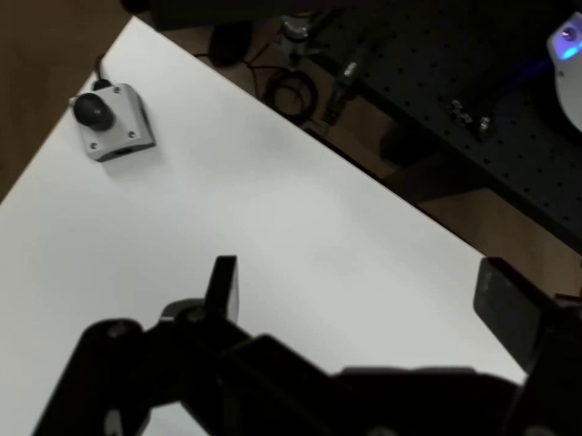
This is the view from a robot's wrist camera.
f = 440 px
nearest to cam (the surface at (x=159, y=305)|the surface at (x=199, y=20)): the surface at (x=199, y=20)
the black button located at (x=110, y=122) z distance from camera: 53 centimeters
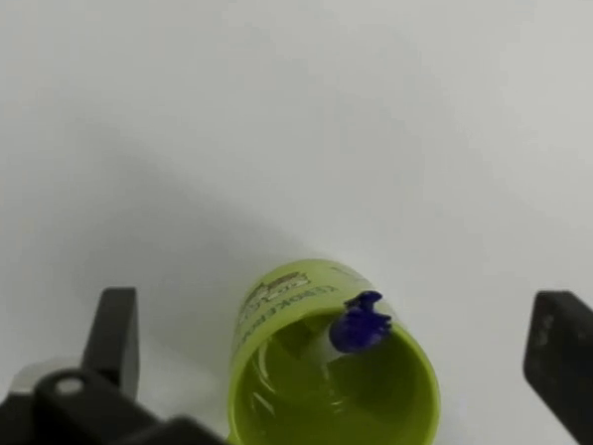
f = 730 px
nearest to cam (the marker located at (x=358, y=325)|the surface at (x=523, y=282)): the marker located at (x=358, y=325)
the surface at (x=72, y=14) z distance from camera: 36 centimeters
